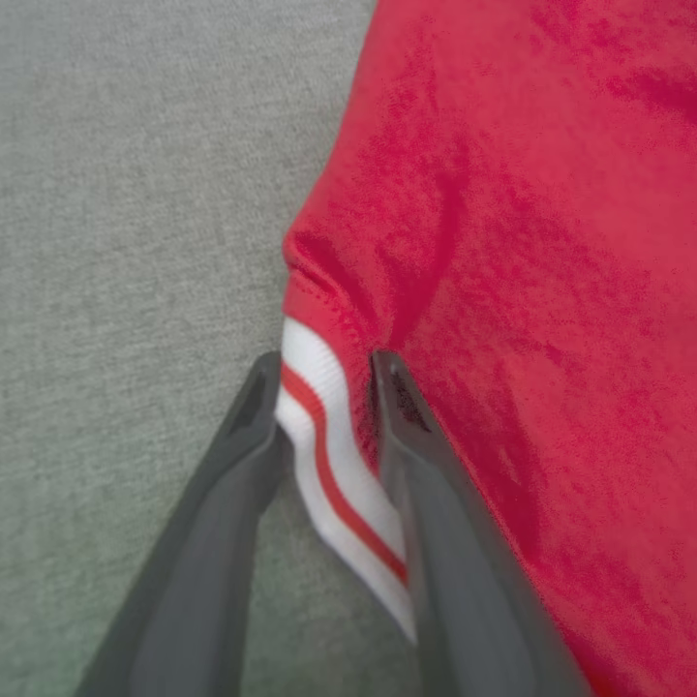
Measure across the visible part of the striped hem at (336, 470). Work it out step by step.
Actual size ≈ 5.5 cm
Edges: (283, 330), (391, 614)
Apparent size = √((391 − 283)² + (614 − 330)²) = 304 px
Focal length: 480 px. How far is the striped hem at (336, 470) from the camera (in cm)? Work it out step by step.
Depth = focal length × actual size / apparent size = 480 × 5.5 / 304 = 8.7 cm
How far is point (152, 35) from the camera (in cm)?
15.6
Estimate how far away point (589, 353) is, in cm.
9.8
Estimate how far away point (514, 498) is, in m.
0.087
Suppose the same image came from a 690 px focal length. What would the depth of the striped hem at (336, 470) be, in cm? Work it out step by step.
Depth = focal length × actual size / apparent size = 690 × 5.5 / 304 = 12.5 cm
